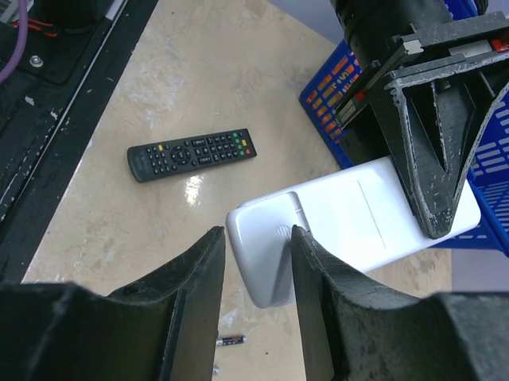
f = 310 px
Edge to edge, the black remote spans 4.4 cm.
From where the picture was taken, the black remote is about 39.6 cm away.
